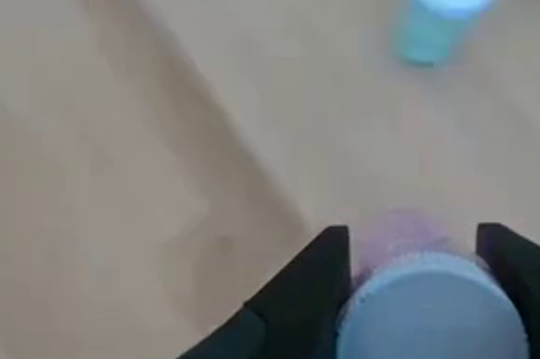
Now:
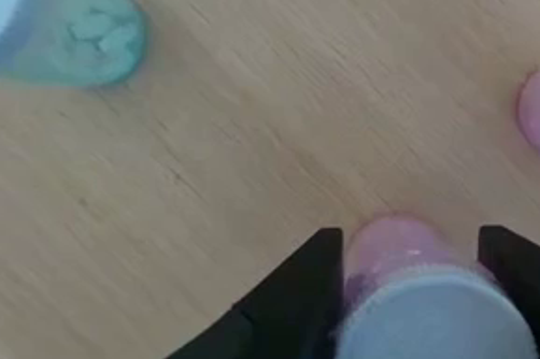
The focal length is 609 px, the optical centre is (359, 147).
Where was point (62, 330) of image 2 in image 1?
[374, 204]
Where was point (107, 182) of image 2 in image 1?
[414, 122]
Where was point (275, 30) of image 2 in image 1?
[518, 54]
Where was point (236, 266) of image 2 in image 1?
[481, 183]
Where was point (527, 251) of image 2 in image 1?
on the gripper
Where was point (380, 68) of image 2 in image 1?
out of view
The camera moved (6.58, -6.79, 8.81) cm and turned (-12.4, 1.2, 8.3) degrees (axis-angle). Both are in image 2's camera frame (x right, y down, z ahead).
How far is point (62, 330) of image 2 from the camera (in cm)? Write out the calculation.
Same point in image 1: (374, 204)
Lens distortion: small
Corrected for the turn = (374, 204) rotated by (12.4, -1.2, -8.3) degrees = (360, 70)
Parallax in x = 360 - 62 = 298 px
Pixels from centre = 360 - 359 = 1 px
Depth = (focal length · move right - pixels from centre · move ahead) / parallax = (609 · 6.58 - 1 · 8.81) / 298 = (4007.22 - 8.81) / 298 = 3998.41 / 298 = 13.4 cm
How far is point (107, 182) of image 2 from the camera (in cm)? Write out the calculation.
Same point in image 1: (414, 122)
Lens distortion: small
Corrected for the turn = (414, 122) rotated by (12.4, -1.2, -8.3) degrees = (389, -20)
Parallax in x = 389 - 107 = 282 px
Pixels from centre = 389 - 359 = 30 px
Depth = (focal length · move right - pixels from centre · move ahead) / parallax = (609 · 6.58 - 30 · 8.81) / 282 = (4007.22 - 264.3) / 282 = 3742.92 / 282 = 13.3 cm
